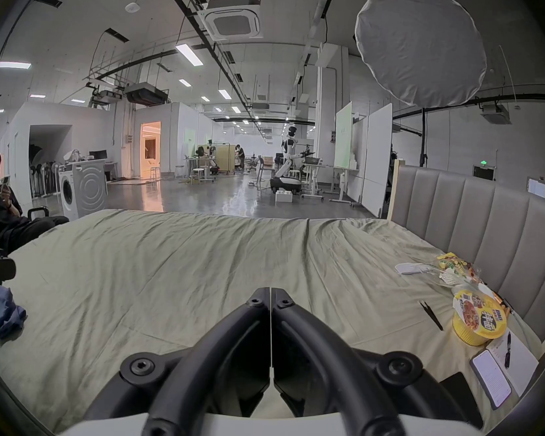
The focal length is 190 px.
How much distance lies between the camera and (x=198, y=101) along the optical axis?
21.346 feet

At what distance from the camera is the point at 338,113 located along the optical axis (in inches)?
152.24

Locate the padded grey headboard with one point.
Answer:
[489, 217]

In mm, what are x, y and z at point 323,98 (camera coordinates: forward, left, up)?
(5014, -1627, 3811)

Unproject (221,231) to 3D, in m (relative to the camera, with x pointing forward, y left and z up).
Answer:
(0.779, 0.218, -0.061)

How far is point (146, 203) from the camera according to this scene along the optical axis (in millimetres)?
3230

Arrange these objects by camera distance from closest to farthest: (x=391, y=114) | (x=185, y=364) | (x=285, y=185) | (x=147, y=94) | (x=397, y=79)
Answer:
(x=185, y=364) < (x=397, y=79) < (x=391, y=114) < (x=285, y=185) < (x=147, y=94)

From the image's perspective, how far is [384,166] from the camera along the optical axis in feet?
7.678

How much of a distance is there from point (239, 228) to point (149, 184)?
230.12 inches

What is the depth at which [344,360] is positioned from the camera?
4.9cm

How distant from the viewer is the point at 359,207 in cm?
339.3

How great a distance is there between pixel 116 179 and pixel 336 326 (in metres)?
8.265

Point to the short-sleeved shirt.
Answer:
[1,309]

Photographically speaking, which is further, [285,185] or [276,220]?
[285,185]

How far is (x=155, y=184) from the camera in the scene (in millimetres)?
5111

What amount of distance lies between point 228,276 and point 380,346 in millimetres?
407

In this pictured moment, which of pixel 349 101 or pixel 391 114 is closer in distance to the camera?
pixel 391 114

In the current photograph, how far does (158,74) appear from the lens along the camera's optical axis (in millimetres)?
4651

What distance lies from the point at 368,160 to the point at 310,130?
4.559m
